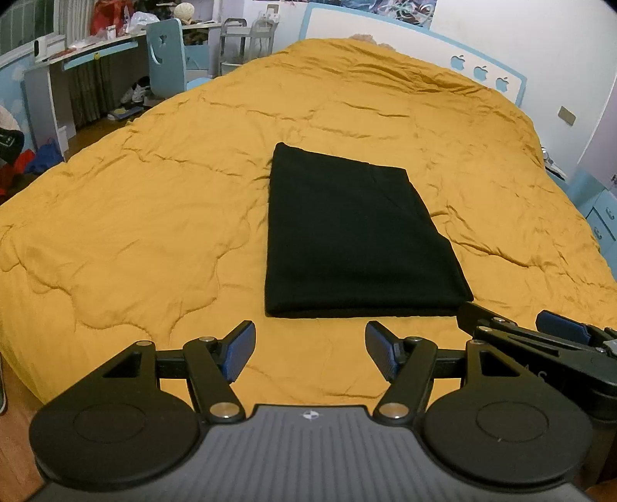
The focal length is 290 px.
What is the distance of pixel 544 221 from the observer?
0.643 meters

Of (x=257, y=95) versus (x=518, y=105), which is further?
(x=518, y=105)

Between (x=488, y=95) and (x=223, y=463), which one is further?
(x=488, y=95)

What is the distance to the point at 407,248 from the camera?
1.342ft

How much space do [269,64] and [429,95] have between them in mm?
893

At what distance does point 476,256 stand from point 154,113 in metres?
0.837

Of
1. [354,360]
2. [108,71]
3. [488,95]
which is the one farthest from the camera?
[108,71]

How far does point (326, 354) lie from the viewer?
0.307 meters

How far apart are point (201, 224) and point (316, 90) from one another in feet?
2.980

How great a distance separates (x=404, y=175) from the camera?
0.555 m

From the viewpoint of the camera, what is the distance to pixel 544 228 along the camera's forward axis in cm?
61.7

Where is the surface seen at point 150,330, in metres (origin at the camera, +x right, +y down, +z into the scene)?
(-0.174, 0.076, 0.260)

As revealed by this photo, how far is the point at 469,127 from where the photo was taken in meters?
1.151

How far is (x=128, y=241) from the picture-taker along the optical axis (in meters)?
0.330

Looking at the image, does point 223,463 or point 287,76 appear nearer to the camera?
point 223,463

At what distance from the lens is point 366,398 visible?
28.1cm

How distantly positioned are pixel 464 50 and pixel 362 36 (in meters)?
0.735

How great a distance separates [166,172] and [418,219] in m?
0.458

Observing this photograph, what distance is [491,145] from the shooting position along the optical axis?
1.023 metres

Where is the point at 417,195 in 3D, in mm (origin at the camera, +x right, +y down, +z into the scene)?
(194, -117, 513)

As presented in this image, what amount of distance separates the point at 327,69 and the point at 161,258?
1.413 m

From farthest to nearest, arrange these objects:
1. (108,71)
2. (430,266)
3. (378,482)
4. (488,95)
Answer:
1. (108,71)
2. (488,95)
3. (430,266)
4. (378,482)

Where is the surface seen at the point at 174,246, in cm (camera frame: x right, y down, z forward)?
(-18.8, -1.5, 34.9)
